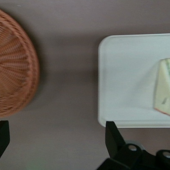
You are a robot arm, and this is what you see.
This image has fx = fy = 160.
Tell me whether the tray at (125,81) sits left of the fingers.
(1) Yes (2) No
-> 2
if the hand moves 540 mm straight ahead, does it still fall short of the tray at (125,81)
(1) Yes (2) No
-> 2
